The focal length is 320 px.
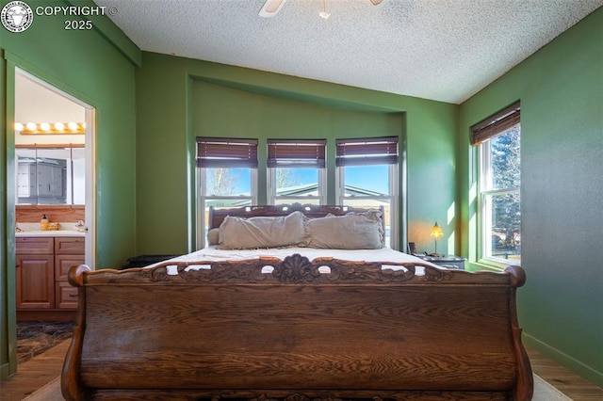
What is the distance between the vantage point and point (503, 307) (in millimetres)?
1507

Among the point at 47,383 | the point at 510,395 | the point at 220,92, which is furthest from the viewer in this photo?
the point at 220,92

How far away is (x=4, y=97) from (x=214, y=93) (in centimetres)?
210

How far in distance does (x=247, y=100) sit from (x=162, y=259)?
2.07 meters

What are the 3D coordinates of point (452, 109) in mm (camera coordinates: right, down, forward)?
(1806, -1086, 3850)

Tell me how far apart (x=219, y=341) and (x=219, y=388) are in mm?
215

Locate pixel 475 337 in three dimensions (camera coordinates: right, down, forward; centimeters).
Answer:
(80, 63, 149)

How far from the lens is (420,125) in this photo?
379 centimetres

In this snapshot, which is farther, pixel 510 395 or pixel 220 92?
pixel 220 92

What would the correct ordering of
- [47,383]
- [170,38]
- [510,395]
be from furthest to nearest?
[170,38]
[47,383]
[510,395]

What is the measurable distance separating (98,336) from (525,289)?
3.10 metres

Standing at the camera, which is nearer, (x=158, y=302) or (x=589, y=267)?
(x=158, y=302)

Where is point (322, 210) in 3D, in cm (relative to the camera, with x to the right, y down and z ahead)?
(24, 11, 364)

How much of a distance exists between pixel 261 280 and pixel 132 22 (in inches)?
114

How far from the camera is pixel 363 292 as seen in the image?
1.52m

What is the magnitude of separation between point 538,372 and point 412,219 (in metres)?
1.82

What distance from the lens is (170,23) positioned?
293cm

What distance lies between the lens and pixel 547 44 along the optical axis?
248 cm

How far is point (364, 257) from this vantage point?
2.63 metres

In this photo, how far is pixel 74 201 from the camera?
3791mm

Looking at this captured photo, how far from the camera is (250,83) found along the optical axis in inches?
145

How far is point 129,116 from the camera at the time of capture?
353 cm

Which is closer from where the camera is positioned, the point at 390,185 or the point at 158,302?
the point at 158,302
